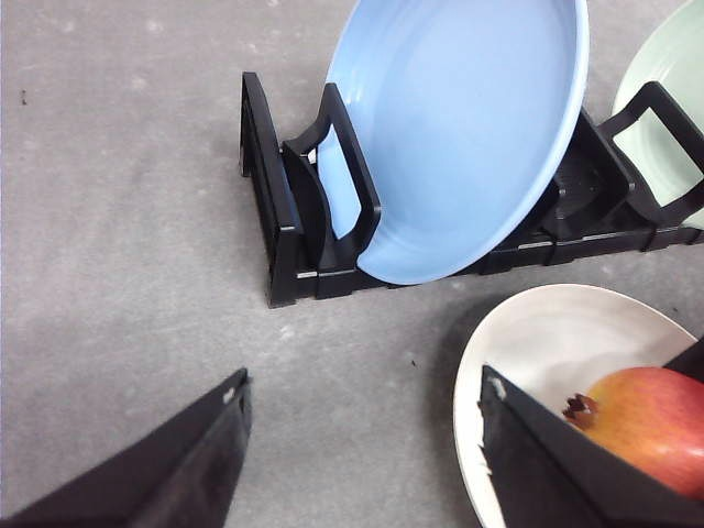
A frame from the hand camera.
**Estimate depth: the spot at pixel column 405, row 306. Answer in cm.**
33.2 centimeters.

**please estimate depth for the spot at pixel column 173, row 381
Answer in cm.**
27.3 centimeters.

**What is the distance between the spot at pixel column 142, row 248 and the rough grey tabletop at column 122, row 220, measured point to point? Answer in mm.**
25 millimeters.

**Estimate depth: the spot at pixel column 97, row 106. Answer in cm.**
36.6 centimeters.

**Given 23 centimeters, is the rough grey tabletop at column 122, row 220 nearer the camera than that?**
No.

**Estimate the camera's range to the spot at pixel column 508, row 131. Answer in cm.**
25.0 centimeters.

